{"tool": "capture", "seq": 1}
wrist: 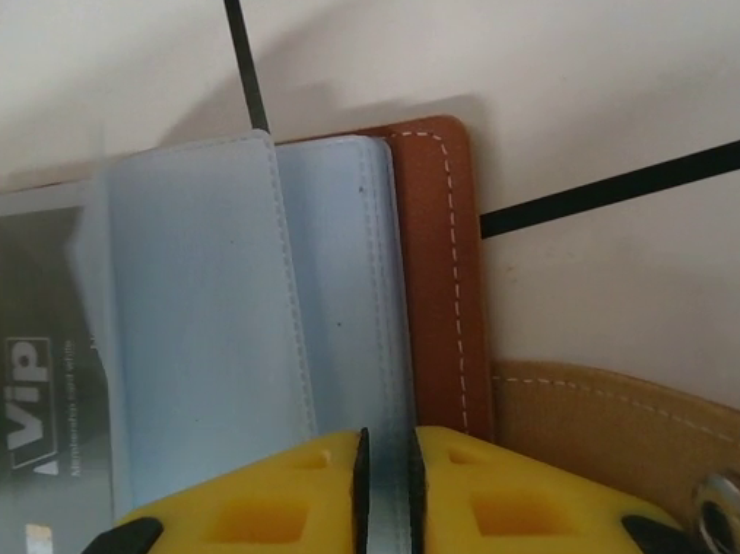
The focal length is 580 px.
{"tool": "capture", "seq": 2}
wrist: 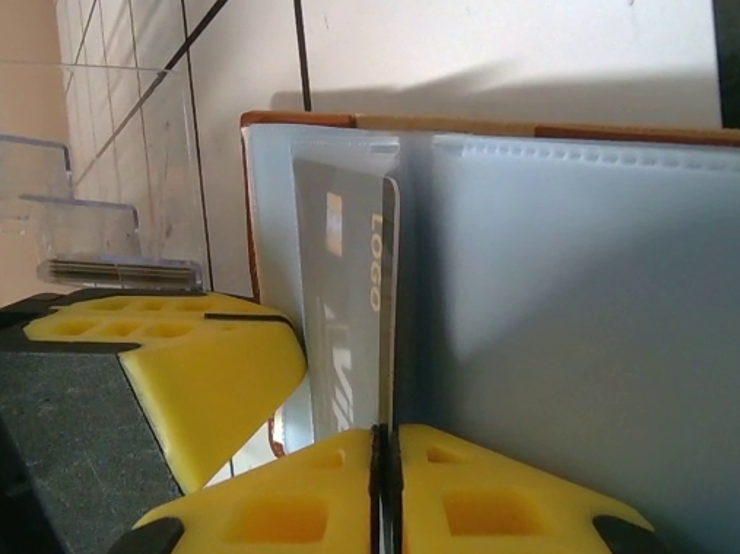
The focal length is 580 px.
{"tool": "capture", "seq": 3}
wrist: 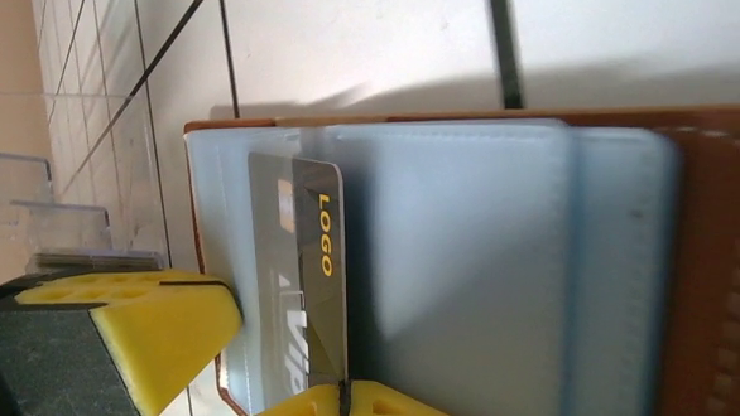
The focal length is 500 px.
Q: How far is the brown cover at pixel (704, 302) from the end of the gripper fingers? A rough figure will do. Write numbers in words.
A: sixty-one millimetres
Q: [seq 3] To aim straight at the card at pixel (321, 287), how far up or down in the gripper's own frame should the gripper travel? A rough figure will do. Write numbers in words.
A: up twenty-one millimetres
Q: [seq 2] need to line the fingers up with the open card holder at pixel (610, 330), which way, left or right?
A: right
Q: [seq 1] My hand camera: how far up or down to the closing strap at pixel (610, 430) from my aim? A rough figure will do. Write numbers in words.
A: up eleven millimetres
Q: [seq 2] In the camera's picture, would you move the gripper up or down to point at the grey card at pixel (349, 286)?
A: up
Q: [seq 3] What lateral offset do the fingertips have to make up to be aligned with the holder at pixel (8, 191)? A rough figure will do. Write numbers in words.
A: left one hundred forty-seven millimetres
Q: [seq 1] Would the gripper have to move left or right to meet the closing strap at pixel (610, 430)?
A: right
